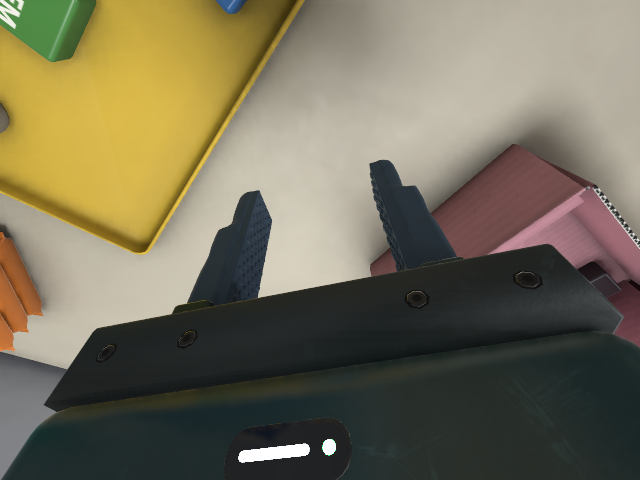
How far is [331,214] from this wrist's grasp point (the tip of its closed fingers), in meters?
0.116

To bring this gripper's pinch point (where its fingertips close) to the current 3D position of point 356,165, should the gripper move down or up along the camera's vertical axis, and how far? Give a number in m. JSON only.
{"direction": "up", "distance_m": 0.036}

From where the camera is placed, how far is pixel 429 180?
0.247m

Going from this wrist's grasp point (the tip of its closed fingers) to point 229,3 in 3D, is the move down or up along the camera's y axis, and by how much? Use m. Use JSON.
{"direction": "up", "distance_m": 0.100}

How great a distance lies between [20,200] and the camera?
0.753 feet

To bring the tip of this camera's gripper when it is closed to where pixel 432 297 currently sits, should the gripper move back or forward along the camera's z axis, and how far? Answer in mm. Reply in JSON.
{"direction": "back", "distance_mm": 92}

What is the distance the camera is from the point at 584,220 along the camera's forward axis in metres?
0.254

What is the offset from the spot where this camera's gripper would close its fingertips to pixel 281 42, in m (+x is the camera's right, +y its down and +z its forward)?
(-0.023, -0.100, 0.035)

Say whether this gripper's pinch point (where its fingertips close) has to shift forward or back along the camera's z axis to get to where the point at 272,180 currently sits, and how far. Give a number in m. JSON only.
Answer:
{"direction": "forward", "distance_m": 0.093}

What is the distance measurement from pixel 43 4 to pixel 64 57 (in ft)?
0.091

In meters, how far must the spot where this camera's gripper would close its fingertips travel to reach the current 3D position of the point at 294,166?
0.095

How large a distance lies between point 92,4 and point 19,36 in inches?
1.67

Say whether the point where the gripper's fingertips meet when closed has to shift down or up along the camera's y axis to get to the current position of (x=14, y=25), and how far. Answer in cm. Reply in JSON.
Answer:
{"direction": "up", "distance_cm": 9.1}

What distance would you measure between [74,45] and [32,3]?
0.079 ft

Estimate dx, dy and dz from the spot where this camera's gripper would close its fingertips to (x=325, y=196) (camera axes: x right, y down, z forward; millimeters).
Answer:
(6, -14, 103)

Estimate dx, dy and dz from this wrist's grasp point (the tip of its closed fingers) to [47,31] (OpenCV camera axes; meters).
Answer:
(-0.146, -0.089, 0.009)

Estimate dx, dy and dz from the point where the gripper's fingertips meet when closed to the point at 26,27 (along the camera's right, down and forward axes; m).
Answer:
(-0.156, -0.090, 0.008)

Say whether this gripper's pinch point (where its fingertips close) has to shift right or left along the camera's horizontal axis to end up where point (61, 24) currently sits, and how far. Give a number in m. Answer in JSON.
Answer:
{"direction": "left", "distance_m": 0.137}

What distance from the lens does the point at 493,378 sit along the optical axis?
0.144 feet

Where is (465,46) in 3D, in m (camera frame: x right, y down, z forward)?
(0.093, -0.124, 0.189)
